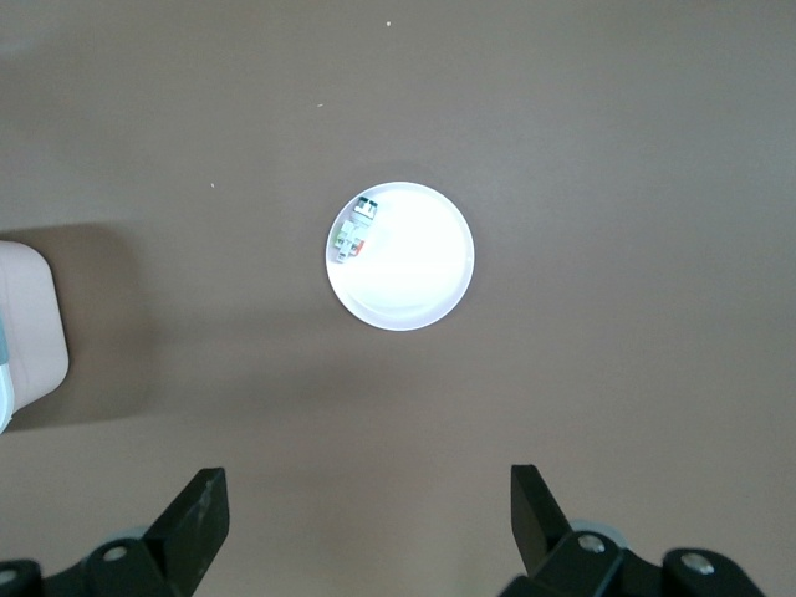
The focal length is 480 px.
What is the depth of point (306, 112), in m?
0.593
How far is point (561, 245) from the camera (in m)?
0.616
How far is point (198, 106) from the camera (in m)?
0.591
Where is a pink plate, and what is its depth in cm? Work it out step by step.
Position in the image: (409, 268)
Edge pixels: (325, 256), (474, 256)
Span in the image = 474 - 325 = 149 px
True span ~ 18.6 cm
Distance from the camera = focal length * true span / span in the image = 480 * 18.6 / 149 = 59.9 cm
